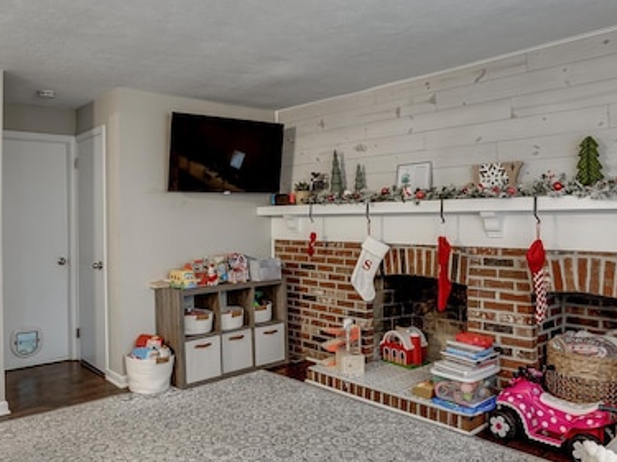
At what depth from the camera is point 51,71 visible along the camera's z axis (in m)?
3.40

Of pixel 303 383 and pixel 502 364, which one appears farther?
pixel 303 383

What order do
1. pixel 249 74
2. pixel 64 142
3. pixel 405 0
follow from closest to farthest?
pixel 405 0, pixel 249 74, pixel 64 142

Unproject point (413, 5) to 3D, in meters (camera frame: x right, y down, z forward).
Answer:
(0.50, -1.09, 2.57)

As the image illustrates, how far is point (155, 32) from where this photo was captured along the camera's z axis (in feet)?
9.09

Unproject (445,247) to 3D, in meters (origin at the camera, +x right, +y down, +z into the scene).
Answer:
(0.89, 0.11, 3.58)

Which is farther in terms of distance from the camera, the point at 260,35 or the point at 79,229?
the point at 79,229

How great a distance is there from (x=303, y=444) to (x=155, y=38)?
93.7 inches

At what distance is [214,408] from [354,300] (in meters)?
1.38

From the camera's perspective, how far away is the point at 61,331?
4.68 metres

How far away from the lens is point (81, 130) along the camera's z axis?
4.57m

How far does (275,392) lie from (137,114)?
7.64 feet

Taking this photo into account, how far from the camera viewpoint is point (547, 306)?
3188 millimetres

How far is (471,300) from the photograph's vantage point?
3.53 m

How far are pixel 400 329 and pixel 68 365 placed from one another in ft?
9.42

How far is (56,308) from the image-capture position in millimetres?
4637

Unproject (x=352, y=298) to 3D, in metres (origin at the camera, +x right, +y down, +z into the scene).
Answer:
(0.34, 0.53, 4.25)

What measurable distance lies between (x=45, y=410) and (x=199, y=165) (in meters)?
2.08

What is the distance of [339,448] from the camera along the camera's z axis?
2.90 m

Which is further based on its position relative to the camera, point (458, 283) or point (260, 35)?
point (458, 283)

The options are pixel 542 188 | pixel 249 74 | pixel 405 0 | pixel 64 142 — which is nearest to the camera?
pixel 405 0

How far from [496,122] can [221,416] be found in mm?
2563

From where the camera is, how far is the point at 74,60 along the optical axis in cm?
318
